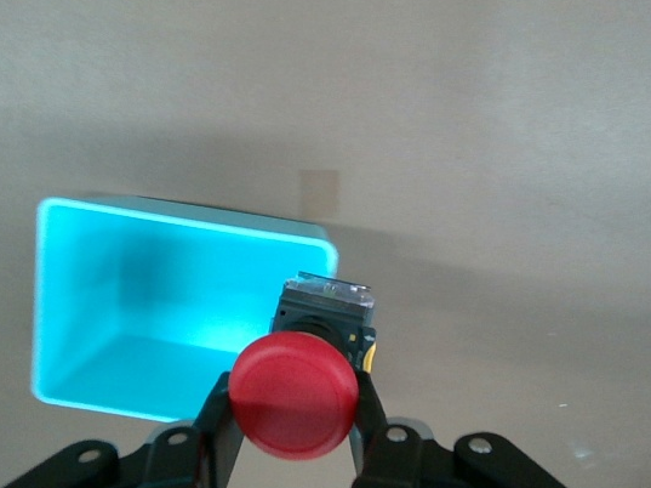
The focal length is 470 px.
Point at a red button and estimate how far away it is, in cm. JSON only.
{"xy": [291, 384], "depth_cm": 13.4}
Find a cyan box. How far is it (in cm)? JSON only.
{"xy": [154, 293], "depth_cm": 31.3}
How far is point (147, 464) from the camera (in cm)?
10.7
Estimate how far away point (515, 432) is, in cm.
32.0
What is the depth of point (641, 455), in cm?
31.9
